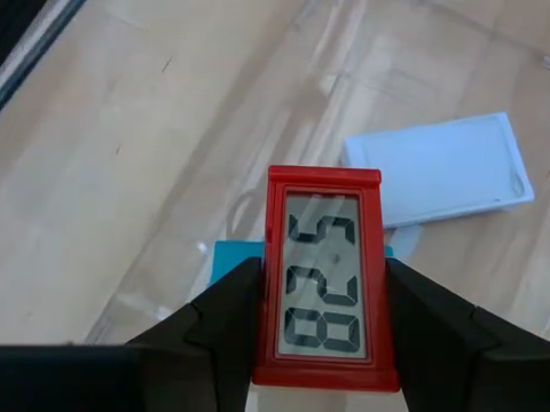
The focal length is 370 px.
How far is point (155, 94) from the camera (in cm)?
16.6
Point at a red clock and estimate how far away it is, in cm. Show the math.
Pixel: (324, 341)
Edge pixels: (326, 388), (338, 168)
Span in pixels = √((338 - 326)² + (388 - 168)²) = 220 px
Physical span ≈ 5.9 cm
Depth = focal length × physical span / span in pixels = 370 × 5.9 / 220 = 9.9 cm
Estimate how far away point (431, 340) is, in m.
0.071
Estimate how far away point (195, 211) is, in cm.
15.4
